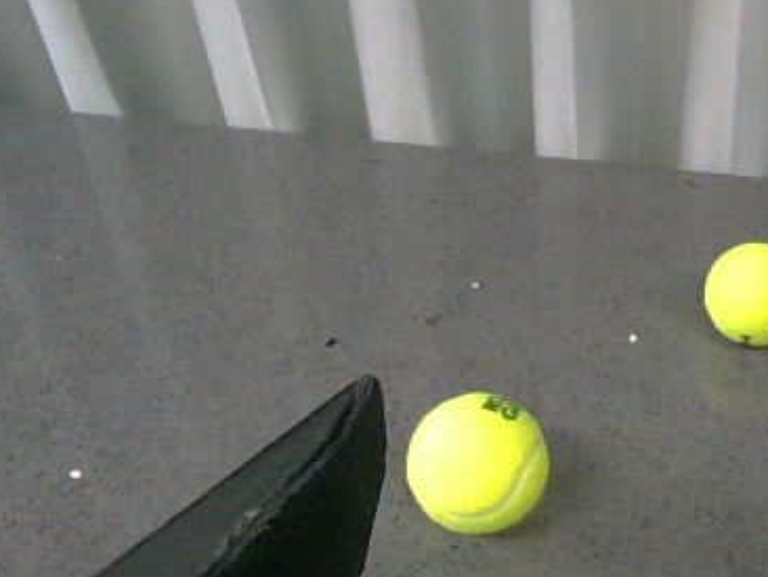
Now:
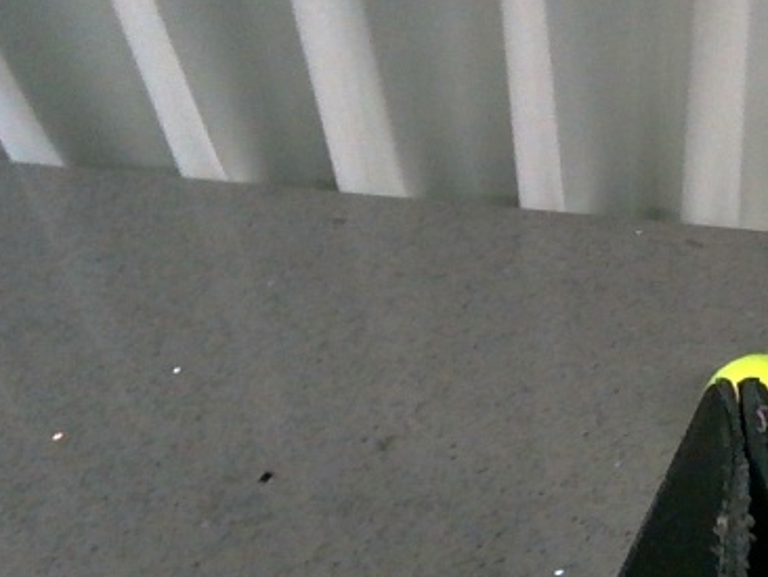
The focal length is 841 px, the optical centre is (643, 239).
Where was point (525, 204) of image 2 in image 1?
[541, 152]
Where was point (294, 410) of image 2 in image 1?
[351, 297]
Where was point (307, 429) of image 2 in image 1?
[363, 310]
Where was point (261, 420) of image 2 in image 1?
[322, 303]
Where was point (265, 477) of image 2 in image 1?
[330, 342]
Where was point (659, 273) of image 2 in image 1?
[662, 206]
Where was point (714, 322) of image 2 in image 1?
[711, 241]
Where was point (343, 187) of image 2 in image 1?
[377, 137]
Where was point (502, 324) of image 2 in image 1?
[527, 239]
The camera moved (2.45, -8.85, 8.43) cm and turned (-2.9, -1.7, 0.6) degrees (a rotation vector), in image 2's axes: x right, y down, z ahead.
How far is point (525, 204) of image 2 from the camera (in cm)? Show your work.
In image 1: (541, 152)
Lens distortion: small
Without the rotation = (541, 152) rotated by (2.9, 1.7, -0.6) degrees = (565, 110)
Disparity in y = 110 - 204 = -94 px
Pixels from centre = 110 - 239 = -129 px
Depth = (focal length * move down - pixels from centre * move ahead) / disparity = (841 * (-8.85) - (-129) * 8.43) / (-94) = (-7442.85 - (-1087.47)) / (-94) = -6355.38 / (-94) = 67.6 cm
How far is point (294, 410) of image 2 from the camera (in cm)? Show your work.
In image 1: (351, 297)
Lens distortion: small
Without the rotation = (351, 297) rotated by (2.9, 1.7, -0.6) degrees = (380, 257)
Disparity in y = 257 - 410 = -153 px
Pixels from centre = 257 - 239 = 18 px
Depth = (focal length * move down - pixels from centre * move ahead) / disparity = (841 * (-8.85) - 18 * 8.43) / (-153) = (-7442.85 - 151.74) / (-153) = -7594.59 / (-153) = 49.6 cm
